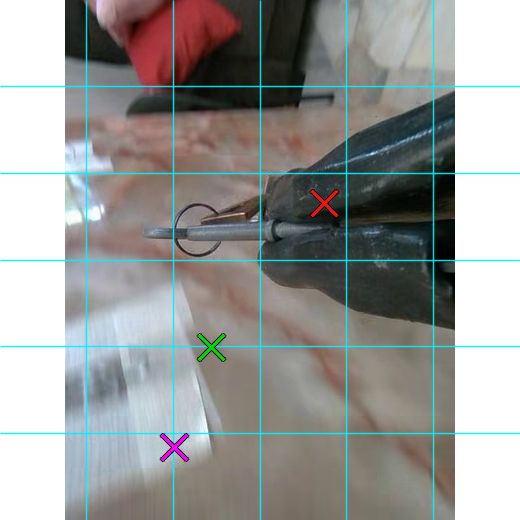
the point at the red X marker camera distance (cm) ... 7
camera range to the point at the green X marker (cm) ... 17
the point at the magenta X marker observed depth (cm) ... 13
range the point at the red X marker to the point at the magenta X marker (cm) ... 12
